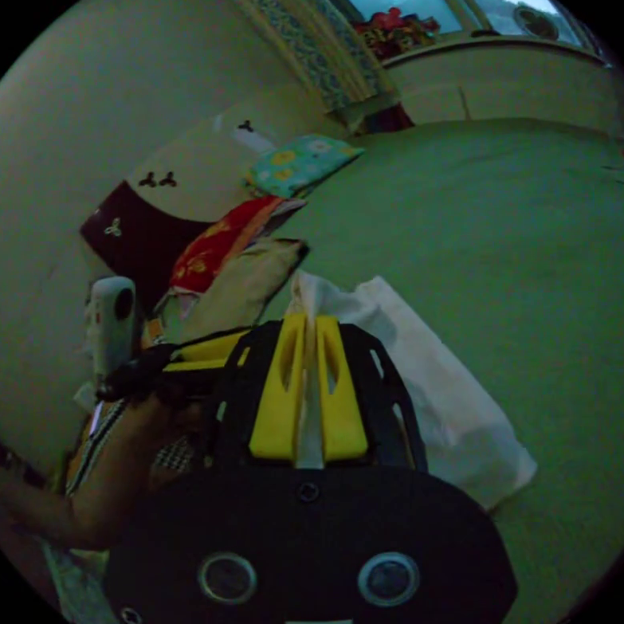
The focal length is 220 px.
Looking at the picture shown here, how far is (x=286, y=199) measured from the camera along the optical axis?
1.221 m

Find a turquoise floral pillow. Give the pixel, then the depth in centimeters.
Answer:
(297, 163), 134.2 centimeters

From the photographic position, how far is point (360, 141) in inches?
67.20

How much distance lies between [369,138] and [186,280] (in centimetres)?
196.6

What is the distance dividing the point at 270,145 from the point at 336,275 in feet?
5.520

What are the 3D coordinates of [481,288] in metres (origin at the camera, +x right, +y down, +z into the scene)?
(0.284, -0.043, 0.310)

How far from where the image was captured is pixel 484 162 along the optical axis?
22.34 inches

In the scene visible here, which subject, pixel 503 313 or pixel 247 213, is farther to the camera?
pixel 247 213

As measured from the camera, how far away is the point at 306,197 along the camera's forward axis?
1.265 metres

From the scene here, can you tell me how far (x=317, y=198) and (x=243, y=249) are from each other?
0.476 meters

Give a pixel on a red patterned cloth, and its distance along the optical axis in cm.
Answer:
(212,245), 113.2 cm

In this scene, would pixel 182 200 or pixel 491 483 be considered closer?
pixel 491 483

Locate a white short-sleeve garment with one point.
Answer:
(425, 390)

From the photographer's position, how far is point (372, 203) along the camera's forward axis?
2.413ft

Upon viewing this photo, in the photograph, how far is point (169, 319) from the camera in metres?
1.201

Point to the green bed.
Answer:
(537, 255)

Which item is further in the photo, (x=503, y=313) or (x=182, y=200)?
(x=182, y=200)

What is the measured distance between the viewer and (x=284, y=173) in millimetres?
1309

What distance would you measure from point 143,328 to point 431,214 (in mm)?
1616

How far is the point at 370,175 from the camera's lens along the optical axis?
3.199ft

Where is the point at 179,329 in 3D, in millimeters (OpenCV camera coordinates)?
(-670, 80, 1017)
